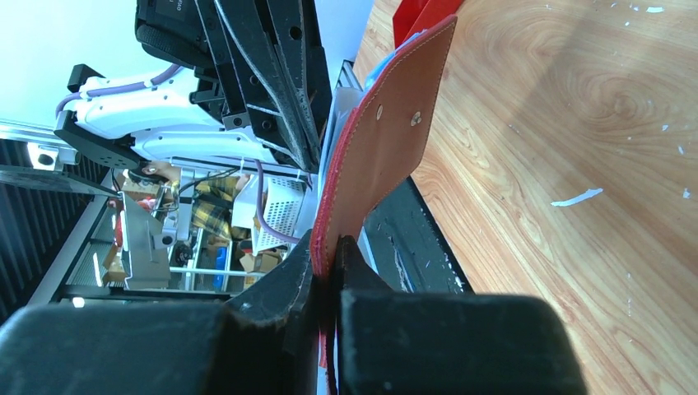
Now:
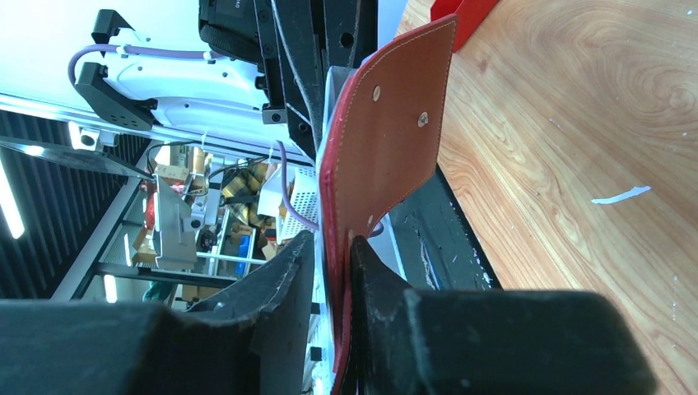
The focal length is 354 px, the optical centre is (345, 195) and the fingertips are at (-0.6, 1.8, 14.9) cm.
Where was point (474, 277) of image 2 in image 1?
[446, 282]
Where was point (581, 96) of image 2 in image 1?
[537, 103]
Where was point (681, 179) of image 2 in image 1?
[628, 181]
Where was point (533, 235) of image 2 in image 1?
[500, 239]
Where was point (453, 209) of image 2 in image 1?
[424, 215]
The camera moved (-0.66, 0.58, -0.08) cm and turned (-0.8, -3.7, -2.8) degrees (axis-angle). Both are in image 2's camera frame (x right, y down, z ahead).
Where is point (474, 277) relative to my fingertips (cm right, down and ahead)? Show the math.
Same point in image 1: (446, 282)
Lens distortion: small
Without the rotation = (446, 282) rotated by (0.8, 3.7, 2.8) degrees = (466, 284)
Disparity in x = 466 - 474 = -8 px, too small to triangulate
Depth by eye ≈ 31.7 cm
Right of the camera = (x - centre x) * depth / focal length = (474 - 345) * 31.7 / 354 = 11.6 cm
Down from the camera = (y - centre y) * depth / focal length = (277 - 195) * 31.7 / 354 = 7.3 cm
Offset = (right, down, depth) - fingertips = (11.6, 7.3, 31.7) - (-0.6, 1.8, 14.9) = (12.2, 5.5, 16.8) cm
Would closing now pinch that exact spot? no
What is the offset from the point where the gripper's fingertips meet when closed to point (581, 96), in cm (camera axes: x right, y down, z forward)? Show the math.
Same point in image 1: (537, 103)
Lens distortion: small
Without the rotation = (537, 103) rotated by (0.8, 3.7, 2.8) degrees = (573, 104)
Disparity in x = 573 - 581 = -8 px, too small to triangulate
Depth by eye ≈ 24.2 cm
Right of the camera ≈ 16.3 cm
Down from the camera ≈ -6.8 cm
Offset = (right, down, depth) - fingertips = (16.3, -6.8, 24.2) - (-0.6, 1.8, 14.9) = (16.9, -8.6, 9.3) cm
Would closing now pinch that exact spot? no
